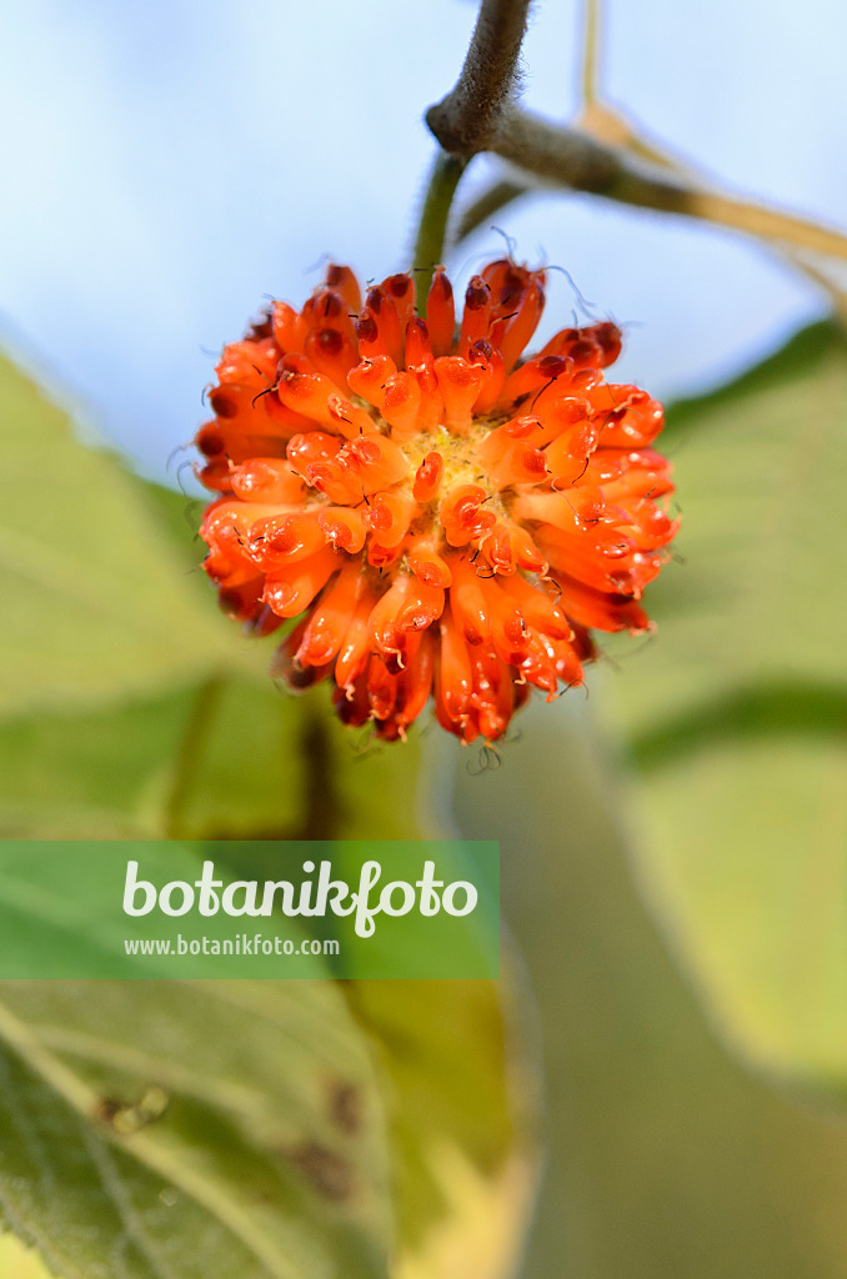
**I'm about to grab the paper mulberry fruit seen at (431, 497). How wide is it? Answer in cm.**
3 centimeters.

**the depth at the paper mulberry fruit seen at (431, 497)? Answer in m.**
0.08 meters.

